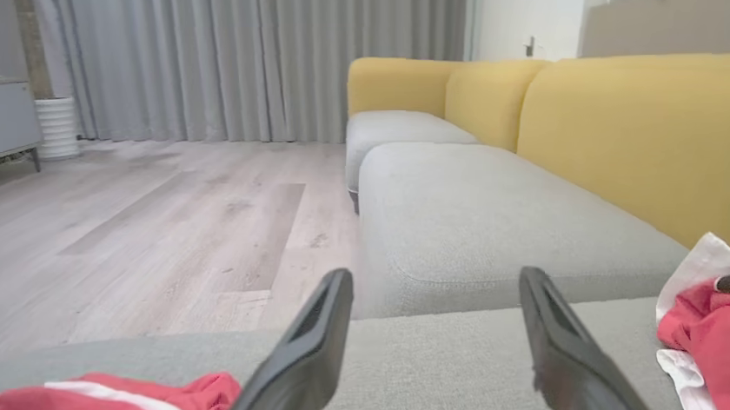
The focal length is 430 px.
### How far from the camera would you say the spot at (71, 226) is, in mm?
It's 1766 millimetres away.

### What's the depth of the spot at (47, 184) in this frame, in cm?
The camera is 233.6 centimetres from the spot at (47, 184).

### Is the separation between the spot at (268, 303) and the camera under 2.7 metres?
yes

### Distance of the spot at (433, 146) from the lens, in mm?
I'd estimate 1437 millimetres.

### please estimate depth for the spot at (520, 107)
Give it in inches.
It's roughly 63.3 inches from the lens.

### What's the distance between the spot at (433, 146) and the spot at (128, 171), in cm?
That's roughly 194.5 centimetres.

